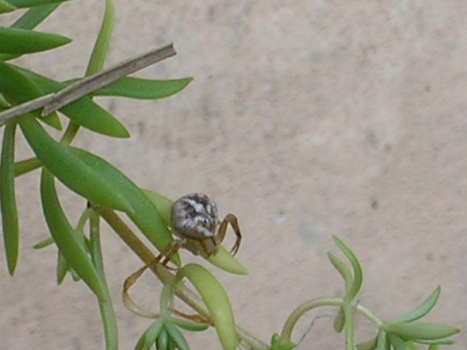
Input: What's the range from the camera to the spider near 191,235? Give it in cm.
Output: 14.6 centimeters
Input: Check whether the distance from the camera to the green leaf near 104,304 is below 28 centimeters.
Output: Yes
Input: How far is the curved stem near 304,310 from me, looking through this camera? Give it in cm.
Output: 15.6 centimeters
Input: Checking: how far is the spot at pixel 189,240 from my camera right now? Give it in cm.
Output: 14.7 centimeters
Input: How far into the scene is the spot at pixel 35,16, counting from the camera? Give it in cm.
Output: 15.8 centimeters
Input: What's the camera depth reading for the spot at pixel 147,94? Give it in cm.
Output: 14.6 centimeters
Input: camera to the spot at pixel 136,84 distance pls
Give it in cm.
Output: 14.6 centimeters
